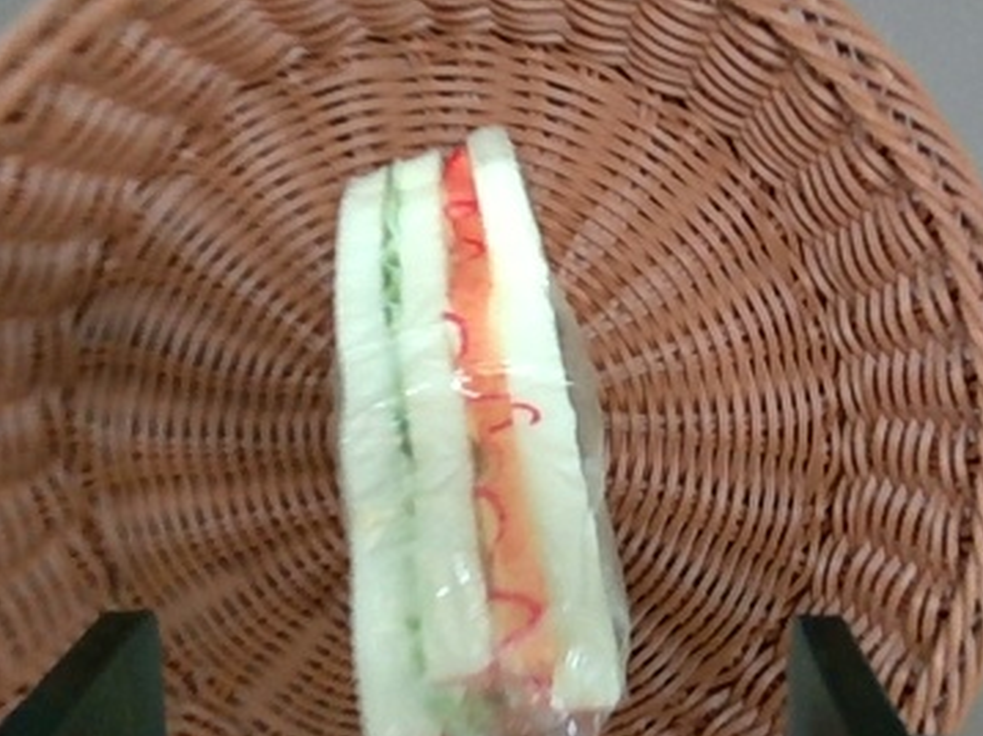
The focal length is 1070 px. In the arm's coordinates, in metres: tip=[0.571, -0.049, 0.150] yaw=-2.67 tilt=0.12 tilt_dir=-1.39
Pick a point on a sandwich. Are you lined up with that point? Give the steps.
Sandwich: at (476, 487)
Going straight down, the gripper lands at: (489, 567)
Gap right in the image ≈ -0.002 m
Gap up in the image ≈ 0.013 m
Image right, in the arm's axes = (cos(yaw), sin(yaw)) = (cos(-2.67), sin(-2.67)) = (-0.891, -0.454)
Image up, in the arm's axes = (-sin(yaw), cos(yaw)) = (0.454, -0.891)
Move = gap right · image right + gap up · image up = -0.002 · (-0.891, -0.454) + 0.013 · (0.454, -0.891) = (0.008, -0.011) m
Goal = tip + move = (0.571, -0.049) + (0.008, -0.011) = (0.579, -0.060) m
Length of the move = √(0.008² + (-0.011)²) = 0.014 m
Lined up (within 0.02 m)? 0.014 < 0.02, so yes
